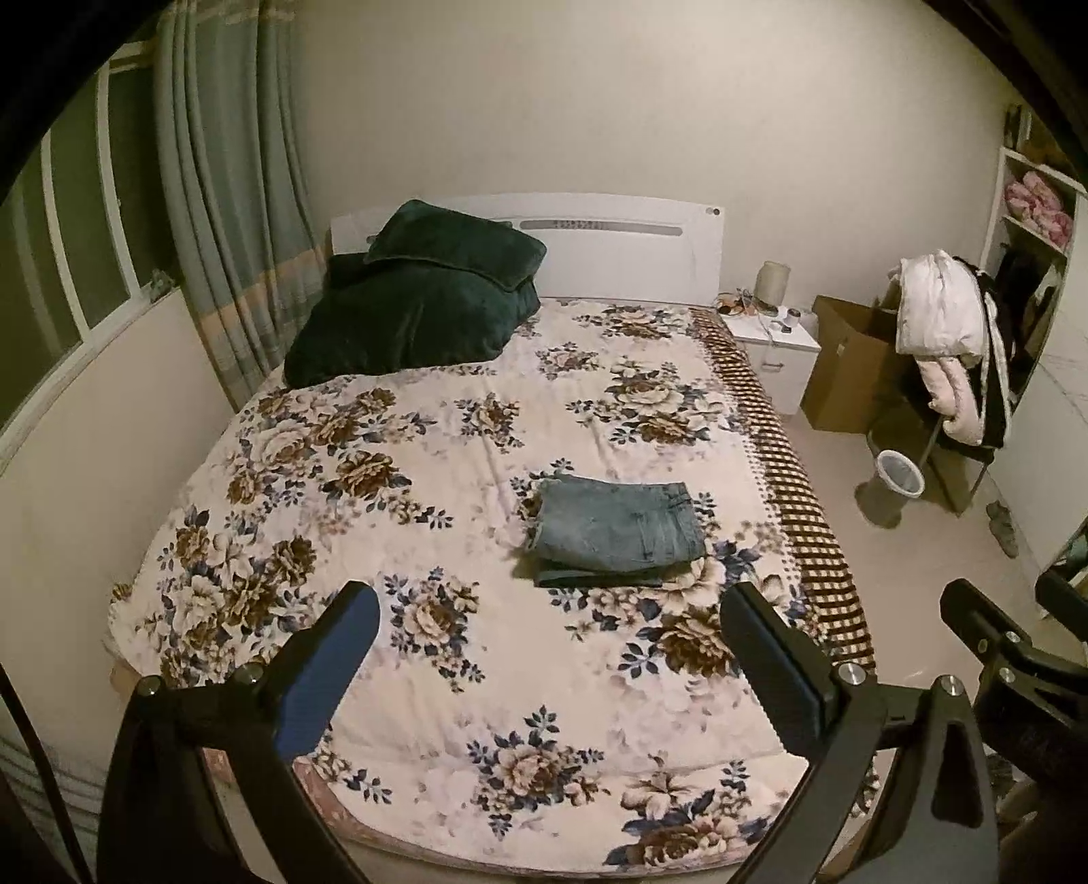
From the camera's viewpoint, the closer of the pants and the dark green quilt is the pants.
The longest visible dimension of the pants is 0.321 meters.
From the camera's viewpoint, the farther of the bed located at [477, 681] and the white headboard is the white headboard.
